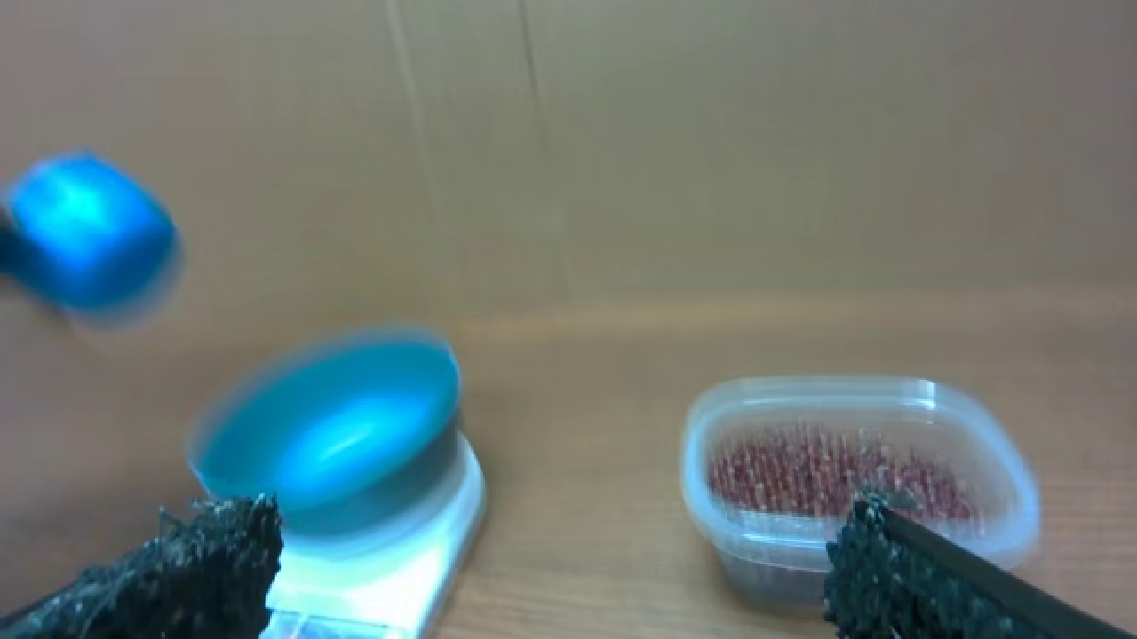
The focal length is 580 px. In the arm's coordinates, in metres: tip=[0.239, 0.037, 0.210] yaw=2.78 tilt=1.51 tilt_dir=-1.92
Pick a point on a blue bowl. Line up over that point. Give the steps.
Blue bowl: at (329, 432)
Where the gripper would land: below the image
Offset right in the image ≈ -0.211 m
Offset up in the image ≈ 0.276 m
Image right, in the arm's axes = (cos(yaw), sin(yaw)) = (cos(2.78), sin(2.78)) = (-0.935, 0.354)
Image up, in the arm's axes = (-sin(yaw), cos(yaw)) = (-0.354, -0.935)
Move = offset right · image right + offset up · image up = -0.211 · (-0.935, 0.354) + 0.276 · (-0.354, -0.935) = (0.100, -0.333) m
Target = tip + move = (0.239, 0.037) + (0.100, -0.333) = (0.339, -0.296) m
Distance to move = √(0.100² + (-0.333)²) = 0.348 m
Lined up before the move (within 0.02 m)? 0.348 ≥ 0.02, so no
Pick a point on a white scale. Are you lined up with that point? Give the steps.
White scale: at (361, 586)
Where the gripper would land: below the image
Offset right in the image ≈ -0.156 m
Offset up in the image ≈ 0.157 m
Image right, in the arm's axes = (cos(yaw), sin(yaw)) = (cos(2.78), sin(2.78)) = (-0.935, 0.354)
Image up, in the arm's axes = (-sin(yaw), cos(yaw)) = (-0.354, -0.935)
Move = offset right · image right + offset up · image up = -0.156 · (-0.935, 0.354) + 0.157 · (-0.354, -0.935) = (0.090, -0.202) m
Target = tip + move = (0.239, 0.037) + (0.090, -0.202) = (0.329, -0.165) m
Distance to move = √(0.090² + (-0.202)²) = 0.221 m
Lined up (within 0.02 m)? 0.221 ≥ 0.02, so no
